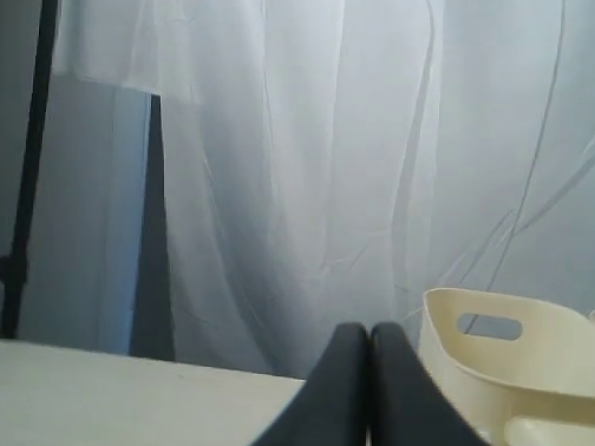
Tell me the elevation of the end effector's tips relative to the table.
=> I'd estimate 26.9 cm.
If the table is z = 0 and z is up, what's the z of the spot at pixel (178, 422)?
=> It's 0.0 cm up.
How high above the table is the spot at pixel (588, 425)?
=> Its height is 12.4 cm.
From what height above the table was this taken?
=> The camera is at 31.7 cm.
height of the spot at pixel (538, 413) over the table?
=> It's 12.6 cm up.
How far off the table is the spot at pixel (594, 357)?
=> It's 12.4 cm up.
